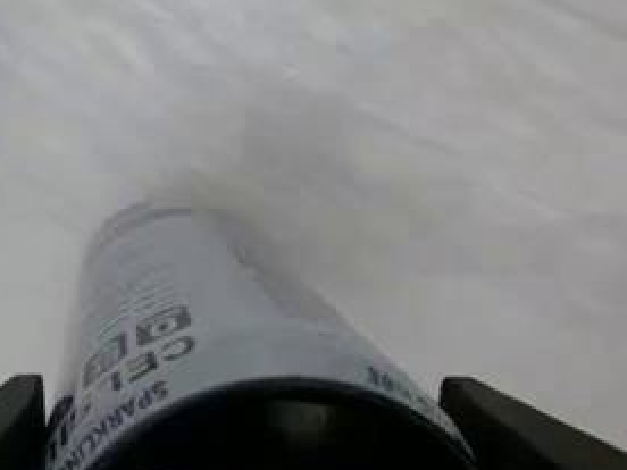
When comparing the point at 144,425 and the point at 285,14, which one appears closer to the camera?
the point at 144,425

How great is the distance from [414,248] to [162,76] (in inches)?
3.64

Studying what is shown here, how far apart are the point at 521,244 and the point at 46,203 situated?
14.6 cm

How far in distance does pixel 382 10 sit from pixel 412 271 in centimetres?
7.7

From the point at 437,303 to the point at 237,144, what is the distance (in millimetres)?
78

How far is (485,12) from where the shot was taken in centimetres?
22.4

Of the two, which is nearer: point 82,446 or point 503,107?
point 82,446

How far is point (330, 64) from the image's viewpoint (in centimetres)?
22.5

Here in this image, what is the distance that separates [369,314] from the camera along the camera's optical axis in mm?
236

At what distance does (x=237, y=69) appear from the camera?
22.5 centimetres

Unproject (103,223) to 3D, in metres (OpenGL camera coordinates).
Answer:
(-0.067, 0.004, -0.230)

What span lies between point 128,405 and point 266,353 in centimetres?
1.6

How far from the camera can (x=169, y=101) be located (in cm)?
22.5

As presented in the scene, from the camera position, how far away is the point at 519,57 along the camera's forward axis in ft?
0.740

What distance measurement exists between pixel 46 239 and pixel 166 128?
54 mm

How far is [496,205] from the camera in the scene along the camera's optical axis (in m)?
0.231

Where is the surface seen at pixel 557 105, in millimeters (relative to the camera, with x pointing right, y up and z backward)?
(67, 36, -227)

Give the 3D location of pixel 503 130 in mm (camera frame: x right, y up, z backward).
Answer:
(53, 30, -228)

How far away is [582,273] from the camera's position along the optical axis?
23.4cm

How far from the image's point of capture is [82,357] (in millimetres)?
105

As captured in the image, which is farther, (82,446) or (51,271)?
(51,271)
